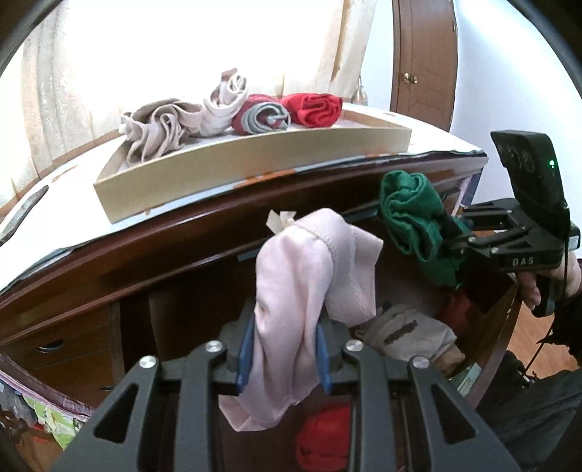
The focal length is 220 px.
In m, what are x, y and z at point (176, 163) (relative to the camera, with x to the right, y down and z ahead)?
(-0.060, -0.048, 0.107)

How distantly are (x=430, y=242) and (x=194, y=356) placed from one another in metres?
0.154

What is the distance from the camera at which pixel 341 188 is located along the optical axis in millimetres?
163

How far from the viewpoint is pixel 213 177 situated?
0.410 ft

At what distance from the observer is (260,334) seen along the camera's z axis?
3.57 inches

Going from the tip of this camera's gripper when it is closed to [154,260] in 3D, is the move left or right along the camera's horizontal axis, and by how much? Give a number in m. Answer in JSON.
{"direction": "left", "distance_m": 0.080}

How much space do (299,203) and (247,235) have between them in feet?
0.138

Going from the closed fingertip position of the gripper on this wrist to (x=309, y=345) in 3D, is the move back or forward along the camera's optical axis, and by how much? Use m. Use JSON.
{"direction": "back", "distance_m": 0.036}

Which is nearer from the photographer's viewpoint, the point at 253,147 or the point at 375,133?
the point at 253,147

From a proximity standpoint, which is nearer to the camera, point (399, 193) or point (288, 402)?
point (288, 402)

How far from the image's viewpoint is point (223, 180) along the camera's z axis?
13.0cm

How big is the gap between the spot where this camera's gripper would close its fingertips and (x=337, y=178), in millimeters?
99

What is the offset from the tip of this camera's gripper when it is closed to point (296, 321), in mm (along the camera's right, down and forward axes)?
(5, -3, -36)

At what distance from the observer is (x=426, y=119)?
3.251 ft

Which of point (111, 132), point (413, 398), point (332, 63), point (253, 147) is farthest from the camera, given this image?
point (332, 63)

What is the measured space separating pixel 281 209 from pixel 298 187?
1.9 cm

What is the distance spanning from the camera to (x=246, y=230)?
0.143m

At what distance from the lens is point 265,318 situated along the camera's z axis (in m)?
0.092

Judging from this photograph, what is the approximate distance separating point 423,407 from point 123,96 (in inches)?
28.51

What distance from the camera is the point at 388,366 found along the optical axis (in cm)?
6.8

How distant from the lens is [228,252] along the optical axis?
0.145m

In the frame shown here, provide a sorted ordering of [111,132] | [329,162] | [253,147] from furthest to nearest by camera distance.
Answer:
[111,132]
[329,162]
[253,147]

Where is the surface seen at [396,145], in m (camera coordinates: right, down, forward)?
(0.111, -0.104, 0.185)

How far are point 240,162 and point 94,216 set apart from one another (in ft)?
0.378

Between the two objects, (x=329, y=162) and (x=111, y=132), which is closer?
(x=329, y=162)

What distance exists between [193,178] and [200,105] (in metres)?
0.124

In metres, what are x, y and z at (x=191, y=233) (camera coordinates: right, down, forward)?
(-0.055, -0.009, 0.123)
